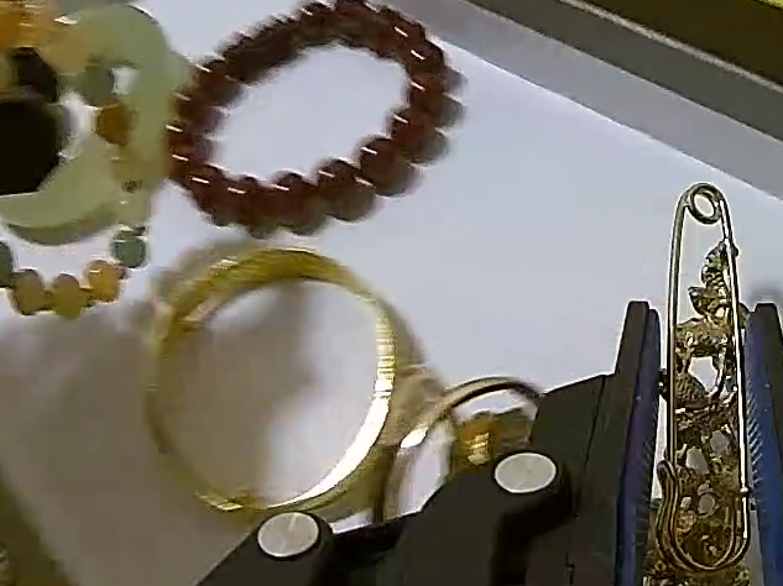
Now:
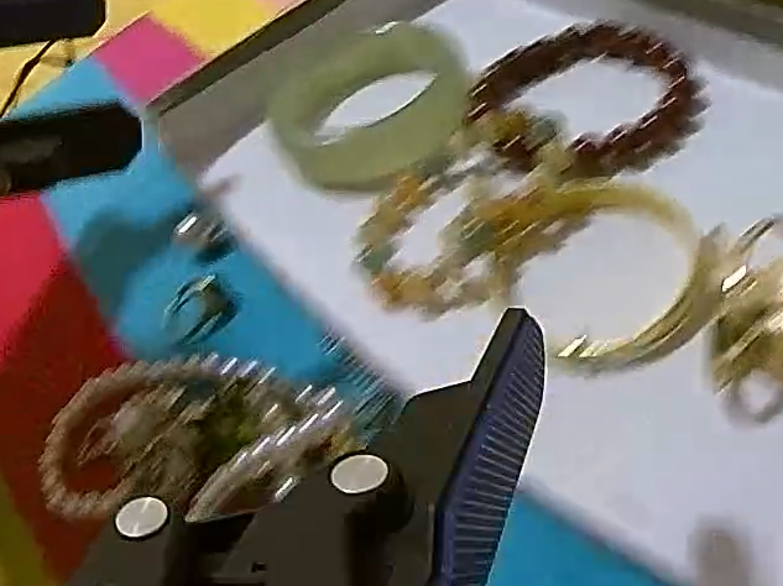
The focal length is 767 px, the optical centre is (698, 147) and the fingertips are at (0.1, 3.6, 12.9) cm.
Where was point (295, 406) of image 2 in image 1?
out of view
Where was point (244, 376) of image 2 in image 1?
out of view
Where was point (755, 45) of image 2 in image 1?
[530, 32]
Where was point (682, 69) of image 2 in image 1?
[433, 65]
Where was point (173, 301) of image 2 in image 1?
out of view
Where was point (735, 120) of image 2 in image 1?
[495, 140]
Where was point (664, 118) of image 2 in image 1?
[396, 140]
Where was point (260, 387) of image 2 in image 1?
out of view
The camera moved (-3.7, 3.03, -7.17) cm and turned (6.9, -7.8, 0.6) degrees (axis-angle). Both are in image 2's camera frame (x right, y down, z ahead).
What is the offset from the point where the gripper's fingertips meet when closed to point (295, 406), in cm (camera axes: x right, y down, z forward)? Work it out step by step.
In image 1: out of view, so can't triangulate
Estimated depth ~ 16.8 cm
Right of the camera ~ -10.3 cm
Down from the camera ~ 6.6 cm
Offset = (right, down, depth) - fingertips = (-10.3, 6.6, 16.8) - (0.1, 3.6, 12.9) = (-10.4, 3.0, 3.9) cm
Would the fingertips close on that exact spot? no
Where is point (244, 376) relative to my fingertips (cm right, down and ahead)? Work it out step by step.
In image 1: out of view, so can't triangulate
Estimated depth ~ 17.3 cm
Right of the camera ~ -12.2 cm
Down from the camera ~ 6.2 cm
Offset = (right, down, depth) - fingertips = (-12.2, 6.2, 17.3) - (0.1, 3.6, 12.9) = (-12.3, 2.6, 4.4) cm
Would the fingertips close on that exact spot? no
